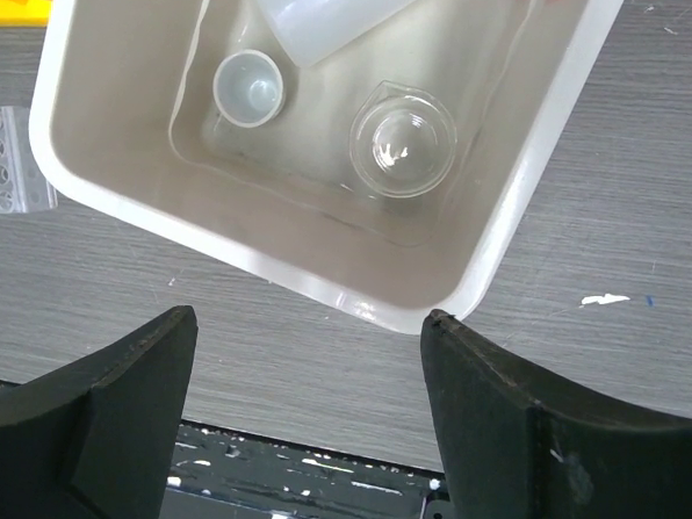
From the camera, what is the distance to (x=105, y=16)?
224 millimetres

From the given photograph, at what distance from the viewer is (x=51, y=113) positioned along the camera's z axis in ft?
0.702

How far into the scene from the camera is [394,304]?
212 mm

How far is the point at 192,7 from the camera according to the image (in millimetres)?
288

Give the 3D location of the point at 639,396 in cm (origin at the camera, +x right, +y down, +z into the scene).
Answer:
(19.9, 9.3, 35.3)

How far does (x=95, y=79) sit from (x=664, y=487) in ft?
0.854

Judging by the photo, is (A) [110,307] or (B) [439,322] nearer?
(B) [439,322]

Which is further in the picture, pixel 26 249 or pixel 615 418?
pixel 26 249

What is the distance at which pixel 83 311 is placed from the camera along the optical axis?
39.5 centimetres

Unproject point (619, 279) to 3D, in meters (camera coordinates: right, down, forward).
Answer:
(0.178, 0.013, 0.339)

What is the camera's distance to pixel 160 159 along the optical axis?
0.289 meters

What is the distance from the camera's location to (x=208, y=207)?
24.5cm

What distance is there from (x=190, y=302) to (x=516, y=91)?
26.8 centimetres

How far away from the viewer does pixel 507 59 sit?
29.9 centimetres

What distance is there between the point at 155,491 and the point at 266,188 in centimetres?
24.9

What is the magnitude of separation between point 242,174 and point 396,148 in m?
0.107

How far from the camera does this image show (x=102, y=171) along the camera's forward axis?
0.232m

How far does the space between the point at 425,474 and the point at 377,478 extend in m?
0.037

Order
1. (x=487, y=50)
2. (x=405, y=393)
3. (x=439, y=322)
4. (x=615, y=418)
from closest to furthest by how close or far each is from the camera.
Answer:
(x=615, y=418), (x=439, y=322), (x=487, y=50), (x=405, y=393)

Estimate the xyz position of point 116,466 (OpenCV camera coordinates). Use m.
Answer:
(-0.043, 0.038, 0.090)

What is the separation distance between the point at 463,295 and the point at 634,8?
22.8 cm

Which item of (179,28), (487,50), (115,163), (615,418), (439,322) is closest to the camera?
(615,418)

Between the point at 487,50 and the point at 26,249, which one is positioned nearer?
the point at 487,50
